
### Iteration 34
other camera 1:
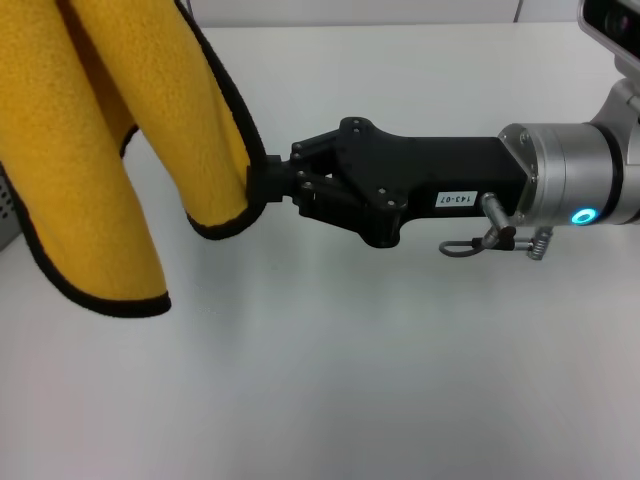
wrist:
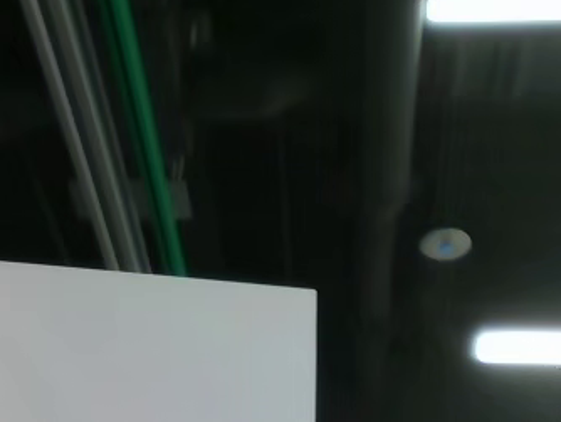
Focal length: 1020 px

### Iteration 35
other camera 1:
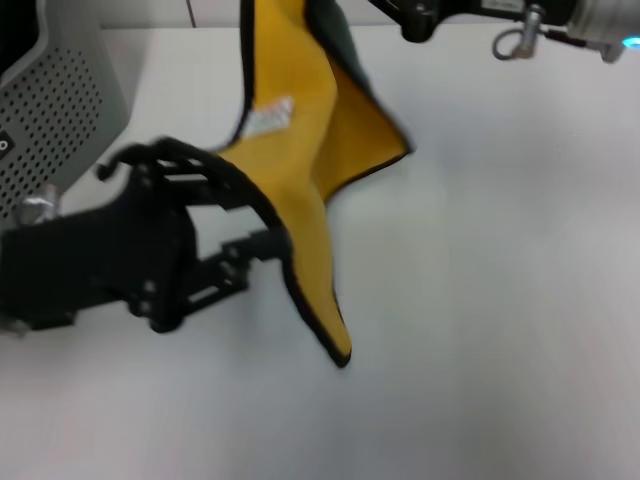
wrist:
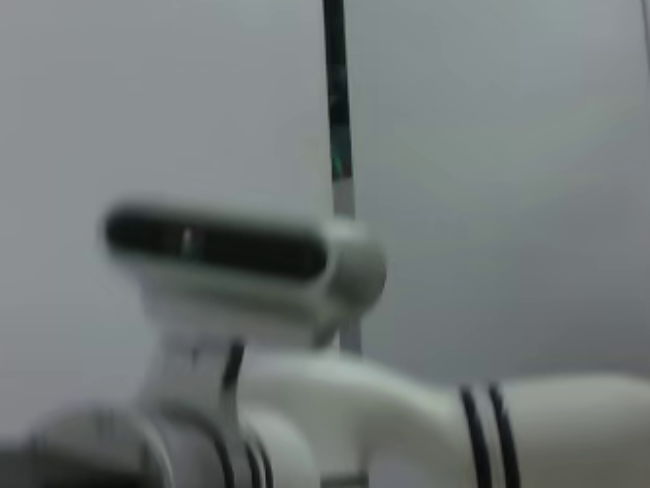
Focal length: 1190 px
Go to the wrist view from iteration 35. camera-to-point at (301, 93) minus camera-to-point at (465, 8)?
-707 millimetres

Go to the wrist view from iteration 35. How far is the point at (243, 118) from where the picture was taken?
873 millimetres

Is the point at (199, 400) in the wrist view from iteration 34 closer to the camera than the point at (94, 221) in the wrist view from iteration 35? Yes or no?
no

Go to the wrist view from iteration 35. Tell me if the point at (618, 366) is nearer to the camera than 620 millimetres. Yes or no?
no

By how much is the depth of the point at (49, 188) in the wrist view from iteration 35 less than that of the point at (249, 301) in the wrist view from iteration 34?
282 millimetres

